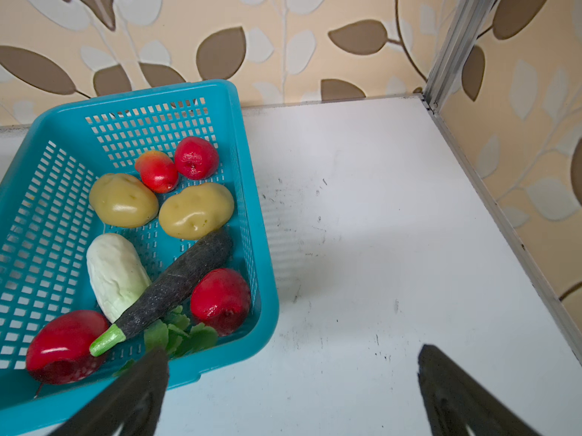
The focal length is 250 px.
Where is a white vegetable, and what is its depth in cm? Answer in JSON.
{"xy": [116, 271], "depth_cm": 26.9}
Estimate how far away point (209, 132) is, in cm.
40.3
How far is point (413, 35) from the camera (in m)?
0.461
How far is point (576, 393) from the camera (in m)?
0.246
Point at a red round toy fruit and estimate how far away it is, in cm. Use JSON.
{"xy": [196, 154], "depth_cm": 35.2}
